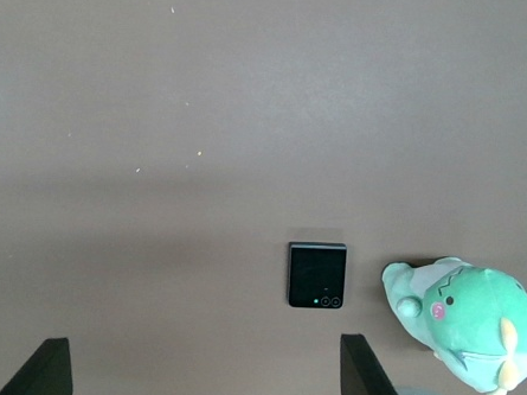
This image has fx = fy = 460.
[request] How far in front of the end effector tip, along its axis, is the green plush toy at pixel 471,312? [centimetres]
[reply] 24.6 centimetres
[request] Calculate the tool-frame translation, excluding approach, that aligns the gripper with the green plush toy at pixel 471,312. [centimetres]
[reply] Right 23.1 centimetres, down 9.4 centimetres
